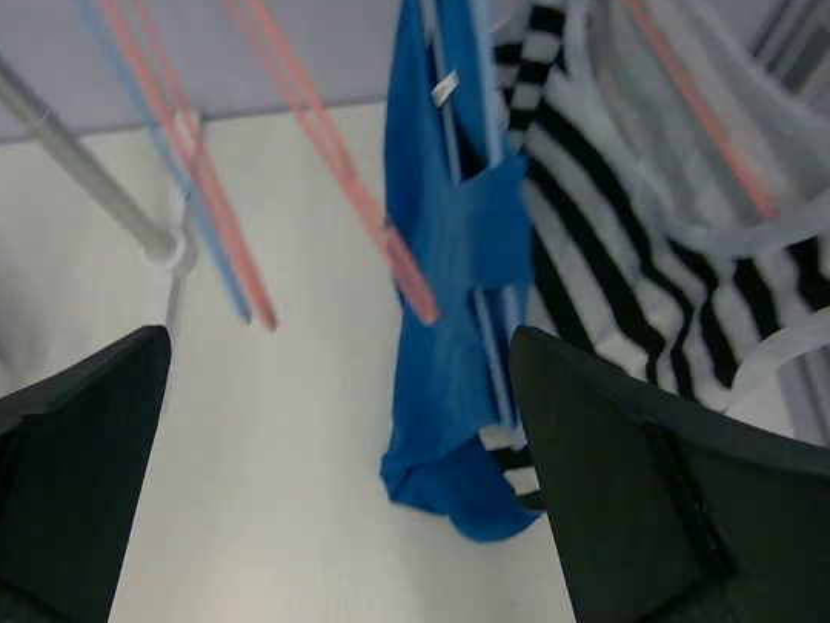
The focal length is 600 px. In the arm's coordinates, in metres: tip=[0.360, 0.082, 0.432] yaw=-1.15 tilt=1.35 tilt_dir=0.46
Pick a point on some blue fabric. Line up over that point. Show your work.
Blue fabric: pixel (466, 231)
Where the gripper would land: (431, 500)
Gap right in the image ≈ 0.037 m
Gap up in the image ≈ 0.067 m
Image right, in the arm's axes = (cos(yaw), sin(yaw)) = (cos(-1.15), sin(-1.15)) = (0.408, -0.913)
Image up, in the arm's axes = (-sin(yaw), cos(yaw)) = (0.913, 0.408)
Move = gap right × image right + gap up × image up = 0.037 × (0.408, -0.913) + 0.067 × (0.913, 0.408) = (0.076, -0.006) m
New position = tip + move = (0.360, 0.082) + (0.076, -0.006) = (0.436, 0.076) m
Distance to move = √(0.076² + (-0.006)²) = 0.076 m
Lined up before moving (within 0.02 m)? 0.076 ≥ 0.02, so no
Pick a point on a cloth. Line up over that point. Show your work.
Cloth: pixel (664, 276)
Where the gripper would land: (431, 500)
Gap right in the image ≈ 0.158 m
Gap up in the image ≈ 0.103 m
Image right, in the arm's axes = (cos(yaw), sin(yaw)) = (cos(-1.15), sin(-1.15)) = (0.408, -0.913)
Image up, in the arm's axes = (-sin(yaw), cos(yaw)) = (0.913, 0.408)
Move = gap right × image right + gap up × image up = 0.158 × (0.408, -0.913) + 0.103 × (0.913, 0.408) = (0.159, -0.102) m
New position = tip + move = (0.360, 0.082) + (0.159, -0.102) = (0.519, -0.020) m
Distance to move = √(0.159² + (-0.102)²) = 0.189 m
Lined up before moving (within 0.02 m)? 0.189 ≥ 0.02, so no
